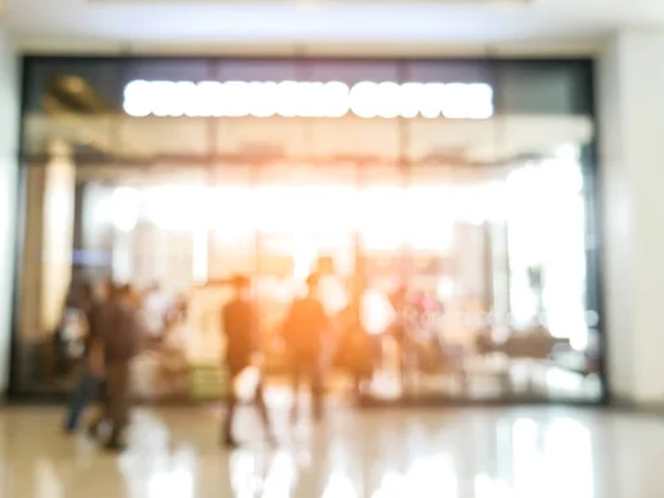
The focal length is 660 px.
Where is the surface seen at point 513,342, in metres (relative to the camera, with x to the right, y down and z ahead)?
(2.47, 1.27, 8.98)

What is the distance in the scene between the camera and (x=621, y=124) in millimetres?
8404

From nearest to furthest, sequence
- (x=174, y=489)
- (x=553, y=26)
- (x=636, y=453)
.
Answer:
(x=174, y=489)
(x=636, y=453)
(x=553, y=26)

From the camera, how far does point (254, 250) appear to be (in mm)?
9221

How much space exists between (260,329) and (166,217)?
2.05 metres

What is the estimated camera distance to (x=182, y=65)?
907 centimetres

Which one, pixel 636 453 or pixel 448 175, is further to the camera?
pixel 448 175

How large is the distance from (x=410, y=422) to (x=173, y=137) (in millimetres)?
4926

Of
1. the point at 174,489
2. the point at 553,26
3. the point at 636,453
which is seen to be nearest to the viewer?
the point at 174,489

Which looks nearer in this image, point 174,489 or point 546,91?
point 174,489

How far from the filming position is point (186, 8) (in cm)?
776

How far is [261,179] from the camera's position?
30.2 feet

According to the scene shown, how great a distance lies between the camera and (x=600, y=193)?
355 inches

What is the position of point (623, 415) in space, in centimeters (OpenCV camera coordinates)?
(359, 206, 817)

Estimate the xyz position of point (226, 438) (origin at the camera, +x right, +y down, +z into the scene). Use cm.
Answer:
(-103, 185, 637)

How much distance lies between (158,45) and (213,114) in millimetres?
1172

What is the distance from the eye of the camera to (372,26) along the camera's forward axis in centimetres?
823

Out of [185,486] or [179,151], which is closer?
[185,486]

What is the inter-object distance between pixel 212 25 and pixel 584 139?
523 cm

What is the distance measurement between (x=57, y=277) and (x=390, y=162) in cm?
483

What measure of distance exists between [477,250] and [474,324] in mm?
1031

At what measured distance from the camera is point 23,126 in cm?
887

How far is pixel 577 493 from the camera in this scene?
16.0ft
